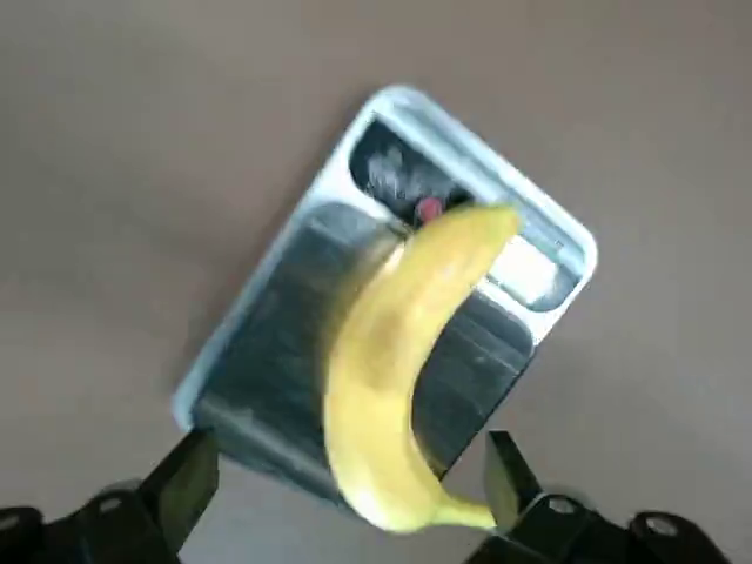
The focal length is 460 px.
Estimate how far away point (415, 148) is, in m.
0.228
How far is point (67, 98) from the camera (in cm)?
21.3
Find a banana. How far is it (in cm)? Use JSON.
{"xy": [393, 323], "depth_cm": 19.8}
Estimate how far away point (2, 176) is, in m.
0.218
